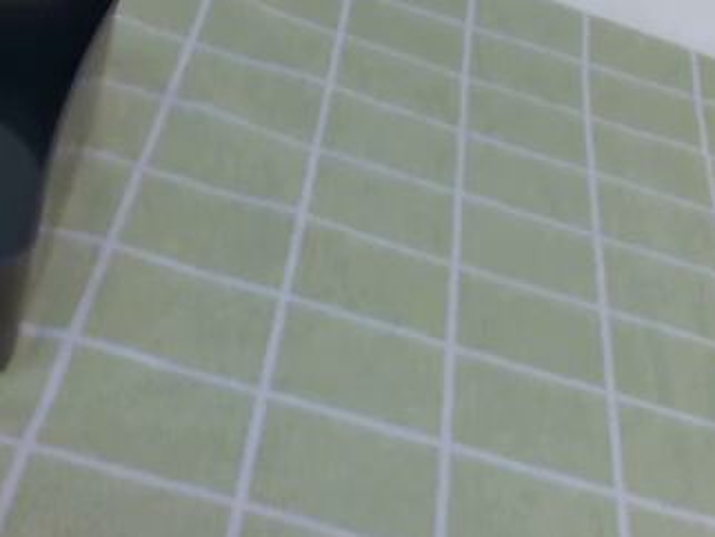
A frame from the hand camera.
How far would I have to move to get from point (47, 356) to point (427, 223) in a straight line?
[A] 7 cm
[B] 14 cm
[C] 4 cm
[B] 14 cm
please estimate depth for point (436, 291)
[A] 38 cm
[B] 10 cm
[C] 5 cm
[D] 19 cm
[A] 38 cm
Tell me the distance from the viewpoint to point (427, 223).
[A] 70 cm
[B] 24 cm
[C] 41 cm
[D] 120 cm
[C] 41 cm
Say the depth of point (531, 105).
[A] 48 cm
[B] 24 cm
[A] 48 cm
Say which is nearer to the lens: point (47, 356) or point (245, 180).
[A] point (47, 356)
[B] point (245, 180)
[A] point (47, 356)
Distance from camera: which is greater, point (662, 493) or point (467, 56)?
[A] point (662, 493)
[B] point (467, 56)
[B] point (467, 56)
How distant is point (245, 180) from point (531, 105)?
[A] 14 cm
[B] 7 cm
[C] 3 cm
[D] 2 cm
[A] 14 cm
